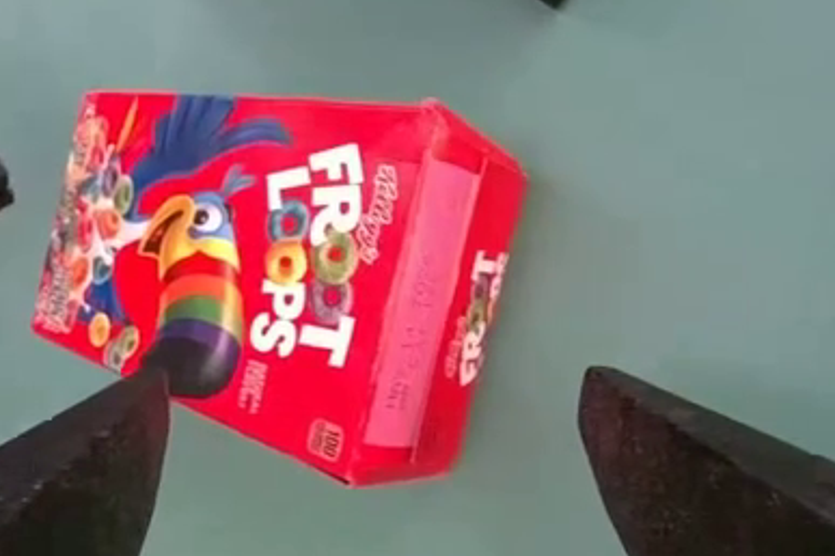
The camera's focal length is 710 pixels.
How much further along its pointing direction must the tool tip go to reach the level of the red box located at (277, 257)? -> Around 5 centimeters.
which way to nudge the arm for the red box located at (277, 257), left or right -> Left.
